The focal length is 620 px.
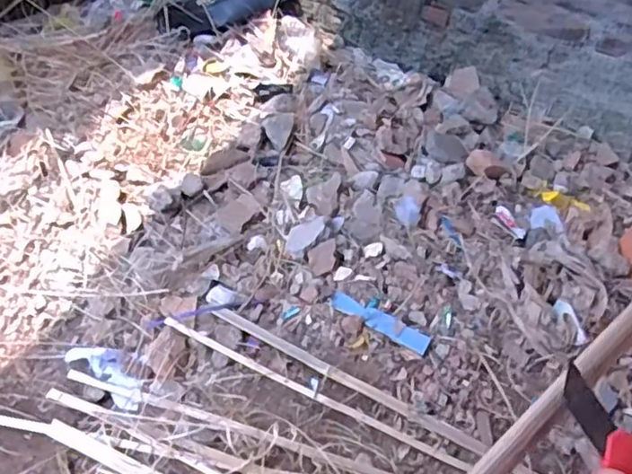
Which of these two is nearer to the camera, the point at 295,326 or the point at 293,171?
the point at 295,326

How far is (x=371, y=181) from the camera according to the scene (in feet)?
4.274

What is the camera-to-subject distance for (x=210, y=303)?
1096 mm

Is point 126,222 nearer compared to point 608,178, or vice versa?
point 126,222

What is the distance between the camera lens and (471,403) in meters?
1.053

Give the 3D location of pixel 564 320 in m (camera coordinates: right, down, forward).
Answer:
(0.433, 0.145, 1.079)

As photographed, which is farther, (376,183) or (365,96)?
(365,96)

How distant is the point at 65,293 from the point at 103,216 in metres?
0.173

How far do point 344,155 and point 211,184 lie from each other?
0.981ft

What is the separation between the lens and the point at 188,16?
5.264 ft

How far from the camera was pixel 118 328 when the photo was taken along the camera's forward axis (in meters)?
1.071

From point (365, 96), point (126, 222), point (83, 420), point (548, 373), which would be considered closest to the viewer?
point (83, 420)

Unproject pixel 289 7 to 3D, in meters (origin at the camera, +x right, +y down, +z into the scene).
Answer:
(-0.072, -0.628, 1.692)

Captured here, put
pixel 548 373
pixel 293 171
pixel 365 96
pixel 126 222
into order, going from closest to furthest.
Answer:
pixel 548 373 < pixel 126 222 < pixel 293 171 < pixel 365 96

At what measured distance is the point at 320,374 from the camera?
1.070 m

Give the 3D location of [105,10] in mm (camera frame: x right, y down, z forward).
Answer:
(-554, -596, 1626)

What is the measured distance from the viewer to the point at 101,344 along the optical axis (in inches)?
41.28

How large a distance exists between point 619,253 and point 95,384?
0.994m

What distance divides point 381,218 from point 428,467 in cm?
48.3

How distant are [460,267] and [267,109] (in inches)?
23.91

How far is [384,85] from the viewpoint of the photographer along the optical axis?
60.72 inches

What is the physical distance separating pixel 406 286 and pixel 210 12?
937 millimetres

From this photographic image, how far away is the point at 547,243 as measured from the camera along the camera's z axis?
120.7cm
